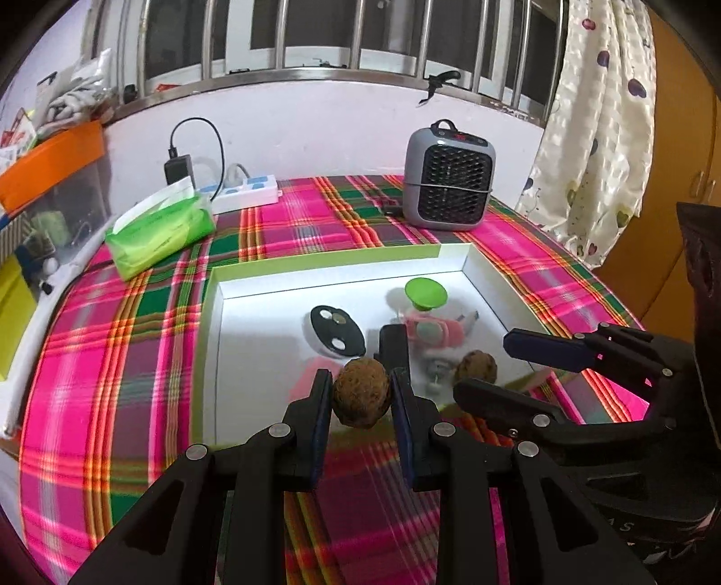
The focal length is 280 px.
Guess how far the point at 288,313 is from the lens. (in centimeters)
Around 21.7 cm.
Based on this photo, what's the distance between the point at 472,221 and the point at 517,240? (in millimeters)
Looks like 95 mm.
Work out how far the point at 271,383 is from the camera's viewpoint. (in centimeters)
Close to 17.1 cm.
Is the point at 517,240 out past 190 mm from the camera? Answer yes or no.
yes
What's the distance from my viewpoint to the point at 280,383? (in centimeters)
Looks like 17.2 cm.
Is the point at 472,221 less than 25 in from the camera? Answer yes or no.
yes
